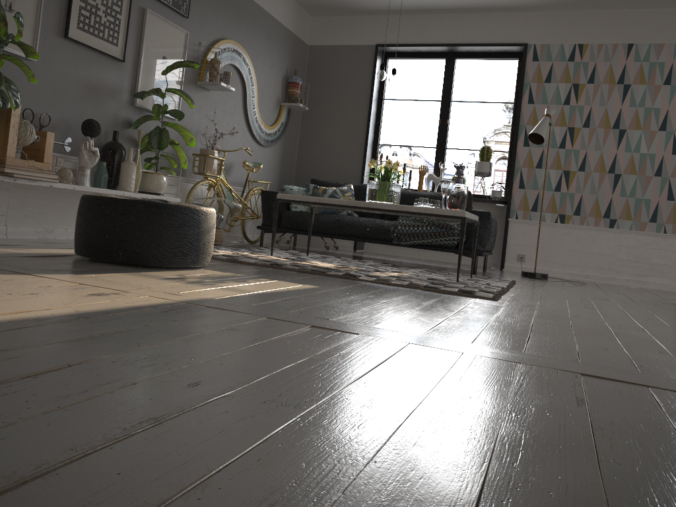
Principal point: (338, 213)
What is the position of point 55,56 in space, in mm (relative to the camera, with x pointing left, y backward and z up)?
(1926, -3977, 1070)

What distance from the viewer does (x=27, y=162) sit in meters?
3.55

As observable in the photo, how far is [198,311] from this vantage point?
1.87 meters

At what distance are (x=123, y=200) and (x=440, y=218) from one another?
99.2 inches

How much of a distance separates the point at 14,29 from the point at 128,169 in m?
1.18

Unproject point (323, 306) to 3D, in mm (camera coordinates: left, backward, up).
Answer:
(55, -2280, -363)

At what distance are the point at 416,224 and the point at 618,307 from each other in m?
2.06

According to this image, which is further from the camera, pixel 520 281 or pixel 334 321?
pixel 520 281

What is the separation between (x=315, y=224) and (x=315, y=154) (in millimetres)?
2103

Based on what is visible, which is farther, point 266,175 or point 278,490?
point 266,175

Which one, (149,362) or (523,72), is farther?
(523,72)

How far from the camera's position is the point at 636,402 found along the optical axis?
4.37ft

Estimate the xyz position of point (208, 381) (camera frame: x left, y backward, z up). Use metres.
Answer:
(0.25, -1.13, -0.32)

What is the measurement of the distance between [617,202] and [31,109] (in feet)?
18.5

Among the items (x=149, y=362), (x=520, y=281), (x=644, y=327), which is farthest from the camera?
(x=520, y=281)

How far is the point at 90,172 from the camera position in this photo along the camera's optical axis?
162 inches

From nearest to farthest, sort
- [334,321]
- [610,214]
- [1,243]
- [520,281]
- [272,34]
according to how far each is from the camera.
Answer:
[334,321] < [1,243] < [520,281] < [610,214] < [272,34]

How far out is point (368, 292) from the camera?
9.71 ft

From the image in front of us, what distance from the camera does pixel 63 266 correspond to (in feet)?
8.62

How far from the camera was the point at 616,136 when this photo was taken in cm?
636

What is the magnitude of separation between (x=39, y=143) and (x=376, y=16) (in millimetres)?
4872

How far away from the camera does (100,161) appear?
446 centimetres

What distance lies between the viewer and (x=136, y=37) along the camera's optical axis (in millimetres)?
4697
